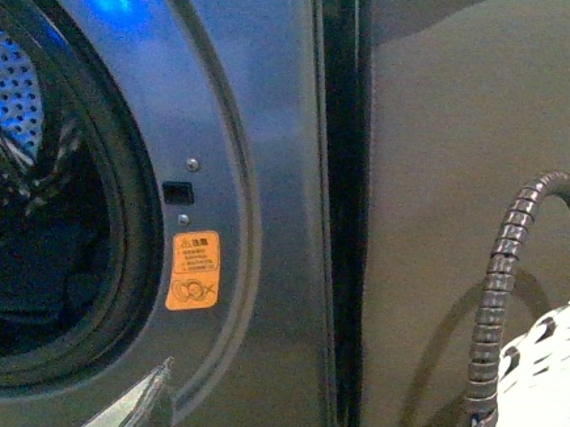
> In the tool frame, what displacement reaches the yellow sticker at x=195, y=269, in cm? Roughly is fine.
10 centimetres to the left; 11 centimetres down; 22 centimetres forward
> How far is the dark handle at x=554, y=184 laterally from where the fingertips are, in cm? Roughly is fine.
9 centimetres to the right
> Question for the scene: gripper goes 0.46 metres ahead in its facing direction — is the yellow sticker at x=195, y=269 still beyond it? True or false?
false
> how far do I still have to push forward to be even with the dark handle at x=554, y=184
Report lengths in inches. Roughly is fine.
6 inches
